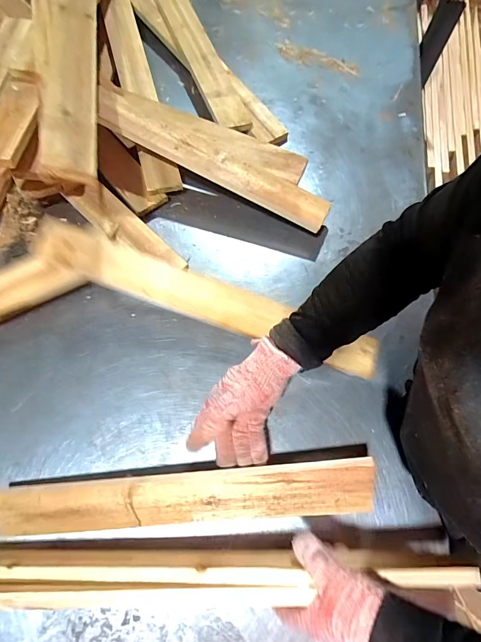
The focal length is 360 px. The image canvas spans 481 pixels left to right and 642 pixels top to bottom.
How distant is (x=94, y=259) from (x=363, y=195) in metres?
0.451

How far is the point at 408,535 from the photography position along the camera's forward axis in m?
0.452

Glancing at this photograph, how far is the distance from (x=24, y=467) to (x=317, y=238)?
55.2cm

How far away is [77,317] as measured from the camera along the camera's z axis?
1.816ft

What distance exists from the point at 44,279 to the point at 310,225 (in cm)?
40.2

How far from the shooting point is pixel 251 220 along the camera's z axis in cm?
61.7

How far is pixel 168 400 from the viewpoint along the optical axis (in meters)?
0.506

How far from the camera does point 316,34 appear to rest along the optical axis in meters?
0.763

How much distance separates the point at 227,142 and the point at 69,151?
26.9 centimetres

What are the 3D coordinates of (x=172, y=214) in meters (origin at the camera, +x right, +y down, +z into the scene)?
(-0.117, -0.182, 0.617)

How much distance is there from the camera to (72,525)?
0.419m

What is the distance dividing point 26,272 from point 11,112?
0.222m

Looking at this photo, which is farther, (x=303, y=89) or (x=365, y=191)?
(x=303, y=89)

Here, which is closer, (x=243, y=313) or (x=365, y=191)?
(x=243, y=313)

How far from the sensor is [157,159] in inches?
23.97

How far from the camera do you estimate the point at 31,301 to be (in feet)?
1.672

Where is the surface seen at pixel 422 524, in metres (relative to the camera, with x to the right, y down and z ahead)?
(0.228, 0.257, 0.453)

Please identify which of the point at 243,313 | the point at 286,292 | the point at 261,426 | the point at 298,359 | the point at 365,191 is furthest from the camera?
the point at 365,191

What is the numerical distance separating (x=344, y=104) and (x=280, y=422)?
60.6 centimetres

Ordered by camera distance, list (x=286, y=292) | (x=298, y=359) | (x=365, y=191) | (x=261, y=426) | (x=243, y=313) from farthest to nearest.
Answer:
(x=365, y=191) > (x=286, y=292) > (x=243, y=313) > (x=261, y=426) > (x=298, y=359)

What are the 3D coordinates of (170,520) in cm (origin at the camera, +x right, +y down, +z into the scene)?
(-8.3, 23.5, 41.4)

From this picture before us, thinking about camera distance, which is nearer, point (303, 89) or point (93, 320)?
point (93, 320)

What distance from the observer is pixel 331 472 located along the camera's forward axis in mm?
400
